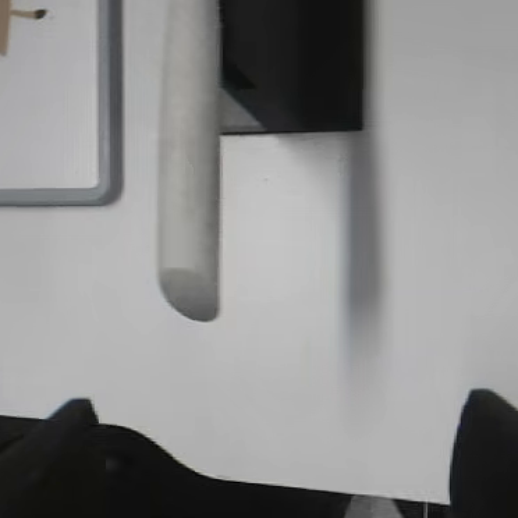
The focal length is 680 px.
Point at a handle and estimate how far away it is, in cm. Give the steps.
Location: (192, 59)
Opposite edges: (160, 160), (219, 160)
Span in pixels = 219 - 160 = 59 px
True span ~ 1.9 cm
Distance from the camera = focal length * true span / span in pixels = 680 * 1.9 / 59 = 21.9 cm
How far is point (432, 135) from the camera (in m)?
0.336
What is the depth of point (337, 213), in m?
0.348
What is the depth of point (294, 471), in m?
0.359
